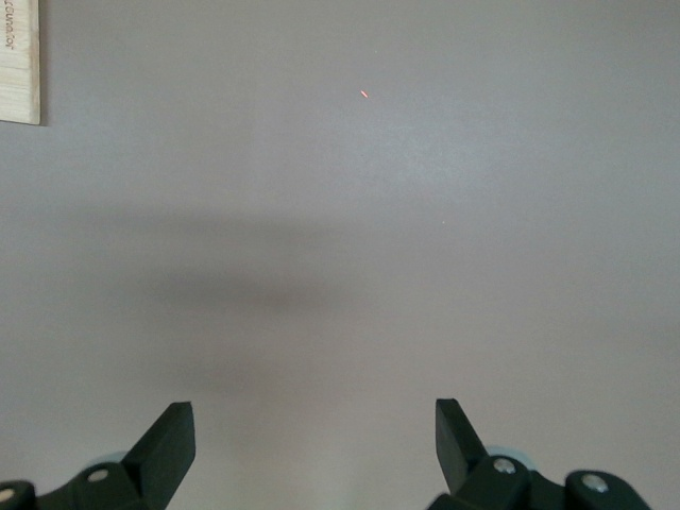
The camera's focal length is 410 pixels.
Prompt: Depth reading at the surface at 466,423? [cm]
Response: Estimated at 12.8 centimetres.

Prompt: depth of the surface at 330,154
[cm]
Response: 53.3 centimetres from the camera.

Prompt: Would the surface at 373,224 be more than 26 centimetres from the camera in this shot?
Response: yes

Prompt: Find the distance between the surface at 648,181 and the camera. [cm]
Response: Somewhere near 53.3 centimetres.

Prompt: Could you estimate how far the surface at 558,460 is from the camera? [cm]
Response: I'd say 60.7 centimetres.

Prompt: Next, the distance between the surface at 558,460 and the surface at 373,224. [cm]
Response: It's about 45.0 centimetres.

